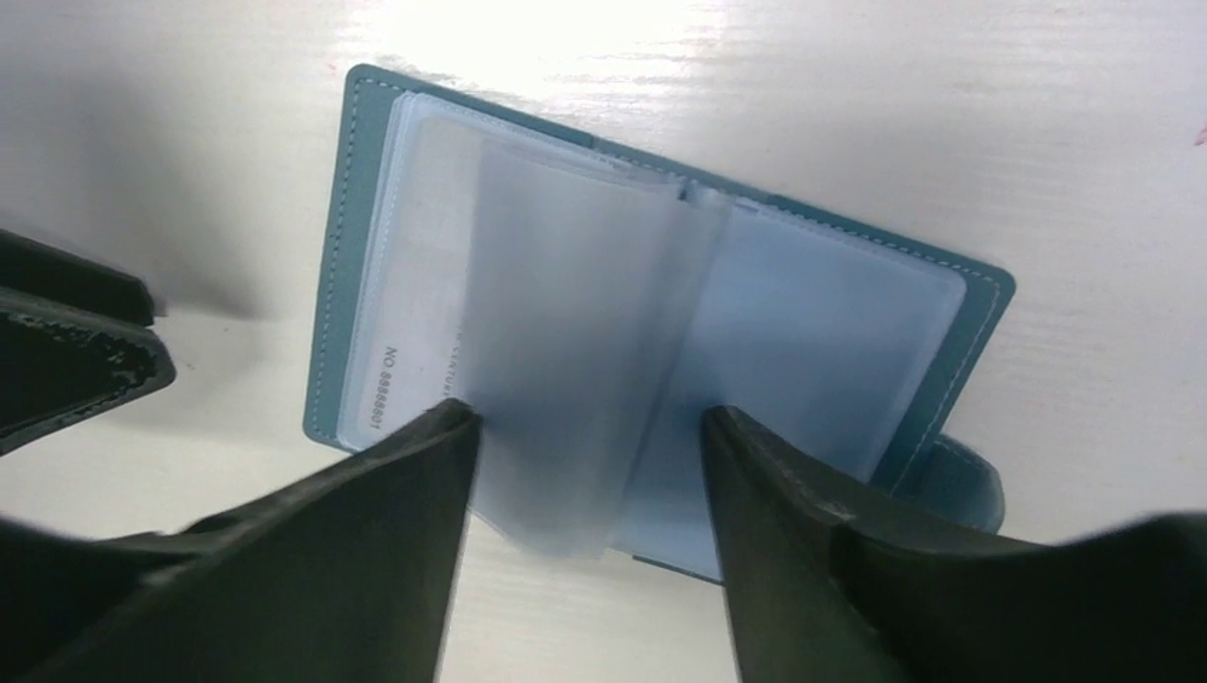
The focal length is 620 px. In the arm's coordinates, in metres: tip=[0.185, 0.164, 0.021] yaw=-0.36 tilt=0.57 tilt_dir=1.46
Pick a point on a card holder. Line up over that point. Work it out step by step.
Card holder: pixel (841, 327)
Going straight down, the gripper lands at: (589, 411)
Gap right in the picture ≈ 0.059 m
Gap up in the picture ≈ 0.022 m
Picture right, in the arm's axes = (cos(yaw), sin(yaw)) = (cos(-0.36), sin(-0.36)) = (0.936, -0.352)
Picture up, in the arm's axes = (-sin(yaw), cos(yaw)) = (0.352, 0.936)
Move = gap right · picture right + gap up · picture up = 0.059 · (0.936, -0.352) + 0.022 · (0.352, 0.936) = (0.063, 0.000) m
New position = tip + move = (0.185, 0.164) + (0.063, 0.000) = (0.248, 0.164) m
Length of the move = √(0.063² + 0.000²) = 0.063 m
Lined up before moving (within 0.02 m)? 0.063 ≥ 0.02, so no
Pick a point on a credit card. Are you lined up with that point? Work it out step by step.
Credit card: pixel (413, 320)
Going straight down, the gripper lands at: (589, 411)
Gap right in the picture ≈ -0.046 m
Gap up in the picture ≈ 0.019 m
Picture right, in the arm's axes = (cos(yaw), sin(yaw)) = (cos(-0.36), sin(-0.36)) = (0.936, -0.352)
Picture up, in the arm's axes = (-sin(yaw), cos(yaw)) = (0.352, 0.936)
Move = gap right · picture right + gap up · picture up = -0.046 · (0.936, -0.352) + 0.019 · (0.352, 0.936) = (-0.036, 0.034) m
New position = tip + move = (0.185, 0.164) + (-0.036, 0.034) = (0.149, 0.198) m
Length of the move = √((-0.036)² + 0.034²) = 0.050 m
Lined up (within 0.02 m)? 0.050 ≥ 0.02, so no
